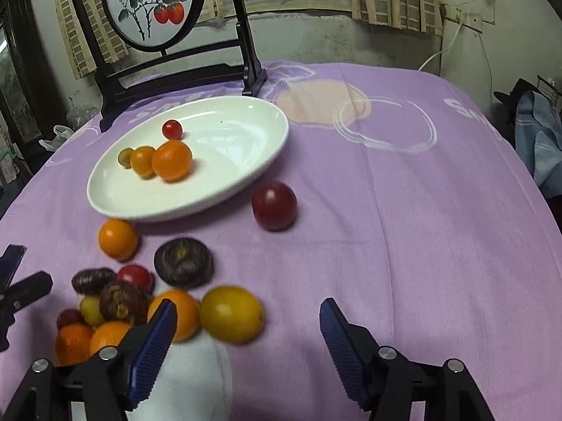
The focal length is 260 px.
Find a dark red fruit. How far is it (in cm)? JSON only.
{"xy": [273, 202], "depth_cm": 19.6}
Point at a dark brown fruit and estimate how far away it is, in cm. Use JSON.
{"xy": [184, 262], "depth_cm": 18.5}
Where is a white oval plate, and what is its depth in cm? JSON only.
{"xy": [235, 135], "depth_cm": 31.5}
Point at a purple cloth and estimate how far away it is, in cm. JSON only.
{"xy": [425, 226], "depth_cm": 18.2}
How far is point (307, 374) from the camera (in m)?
0.140
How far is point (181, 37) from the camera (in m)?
0.337
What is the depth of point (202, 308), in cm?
15.3
